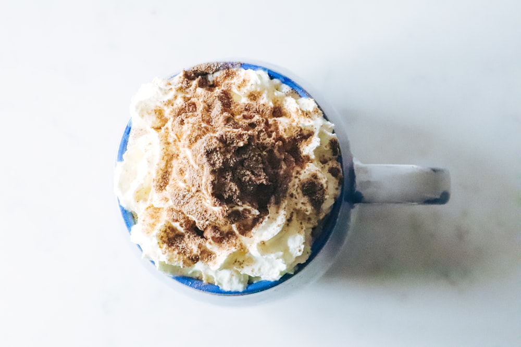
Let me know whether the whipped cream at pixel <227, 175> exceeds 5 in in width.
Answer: no
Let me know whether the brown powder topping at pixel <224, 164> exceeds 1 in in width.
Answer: yes
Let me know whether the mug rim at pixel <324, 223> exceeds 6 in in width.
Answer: no
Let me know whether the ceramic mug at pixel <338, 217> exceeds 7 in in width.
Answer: no
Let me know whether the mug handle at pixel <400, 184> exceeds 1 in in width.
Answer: no
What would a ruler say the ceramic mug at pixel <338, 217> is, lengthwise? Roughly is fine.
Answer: ~0.12 m
